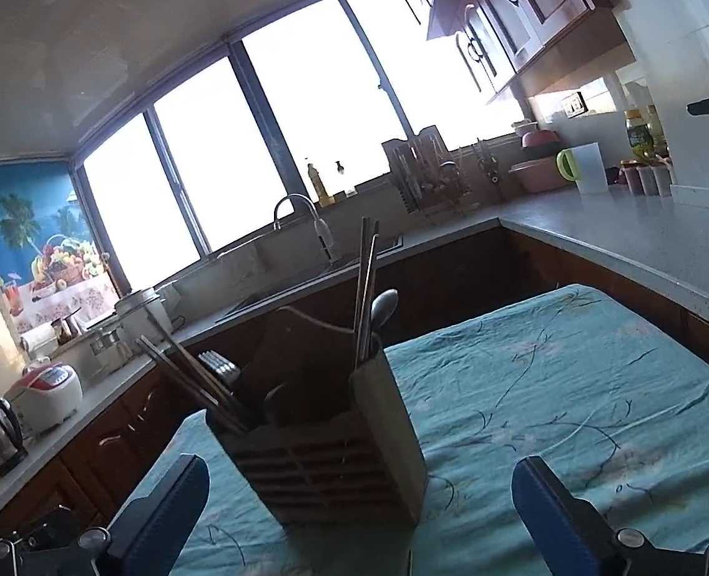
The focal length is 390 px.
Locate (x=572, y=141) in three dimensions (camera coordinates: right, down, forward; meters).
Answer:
(0.961, -0.697, 1.449)

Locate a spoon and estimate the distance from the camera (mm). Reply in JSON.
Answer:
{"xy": [384, 307], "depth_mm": 288}

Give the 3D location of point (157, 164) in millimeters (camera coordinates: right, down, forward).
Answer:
(-1196, -804, 2071)

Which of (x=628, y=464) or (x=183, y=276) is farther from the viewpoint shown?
(x=183, y=276)

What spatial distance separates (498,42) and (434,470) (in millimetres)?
1410

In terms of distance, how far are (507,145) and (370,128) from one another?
713 millimetres

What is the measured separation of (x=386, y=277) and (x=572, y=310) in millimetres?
853

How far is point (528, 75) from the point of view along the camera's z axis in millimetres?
1180

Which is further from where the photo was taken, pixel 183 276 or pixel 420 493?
pixel 183 276

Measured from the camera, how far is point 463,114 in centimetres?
181.5

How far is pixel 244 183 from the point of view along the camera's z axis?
206.0 cm

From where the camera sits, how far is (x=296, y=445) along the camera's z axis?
0.875 ft

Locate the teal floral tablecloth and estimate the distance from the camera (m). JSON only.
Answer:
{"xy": [600, 394], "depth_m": 0.307}

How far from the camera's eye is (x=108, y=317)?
1843 millimetres

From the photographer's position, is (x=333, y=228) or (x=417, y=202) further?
(x=333, y=228)

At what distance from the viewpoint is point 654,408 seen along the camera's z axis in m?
0.250

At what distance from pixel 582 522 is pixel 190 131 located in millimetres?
2434

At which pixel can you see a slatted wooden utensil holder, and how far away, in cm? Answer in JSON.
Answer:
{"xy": [331, 463], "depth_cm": 26.3}

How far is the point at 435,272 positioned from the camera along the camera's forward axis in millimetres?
1292

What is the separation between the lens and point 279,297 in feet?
4.561
